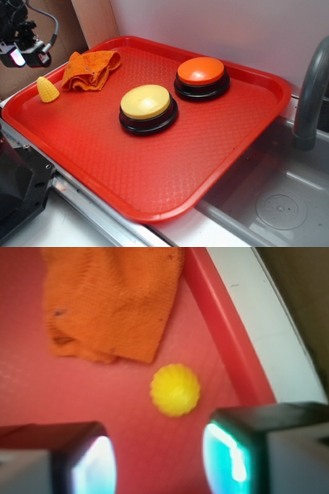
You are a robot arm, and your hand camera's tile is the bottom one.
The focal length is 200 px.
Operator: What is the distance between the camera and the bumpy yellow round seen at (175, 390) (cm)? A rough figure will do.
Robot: 12
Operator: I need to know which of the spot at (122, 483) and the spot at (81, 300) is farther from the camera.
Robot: spot at (122, 483)
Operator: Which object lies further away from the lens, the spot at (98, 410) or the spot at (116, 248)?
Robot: spot at (98, 410)
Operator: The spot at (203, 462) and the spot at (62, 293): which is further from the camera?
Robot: spot at (203, 462)
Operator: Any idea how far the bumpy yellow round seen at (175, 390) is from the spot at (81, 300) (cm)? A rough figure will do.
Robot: 7
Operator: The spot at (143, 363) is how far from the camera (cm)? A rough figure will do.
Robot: 14
